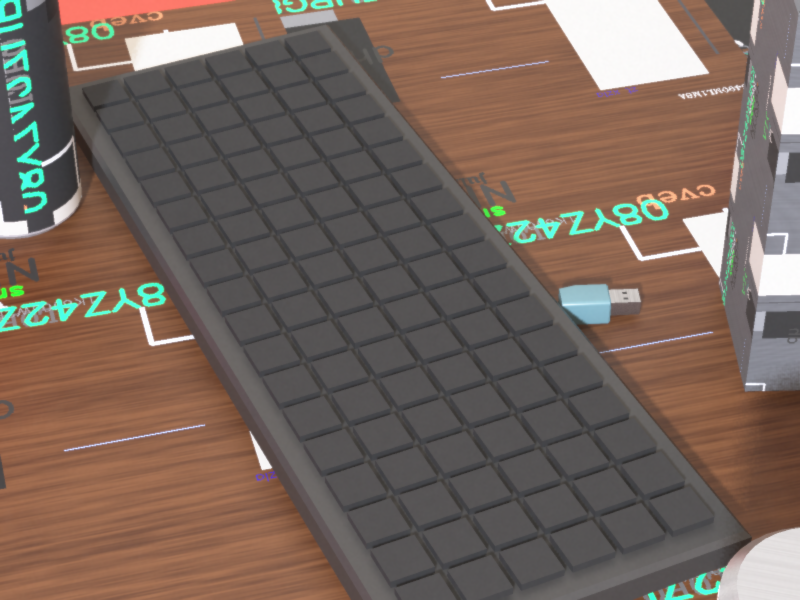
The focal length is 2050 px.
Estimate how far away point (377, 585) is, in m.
0.668
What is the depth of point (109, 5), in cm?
255.2
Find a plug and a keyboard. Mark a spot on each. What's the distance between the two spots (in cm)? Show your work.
Plug: pixel (598, 303), depth: about 78.5 cm
Keyboard: pixel (390, 338), depth: about 76.0 cm
Gap in the image plane: about 8.1 cm
Depth gap = 78.5 - 76.0 = 2.5 cm
Total distance = sqrt(gap in the image plane^2 + depth gap^2) = sqrt(8.1^2 + 2.5^2) = 8.5 cm
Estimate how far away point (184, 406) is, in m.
0.756
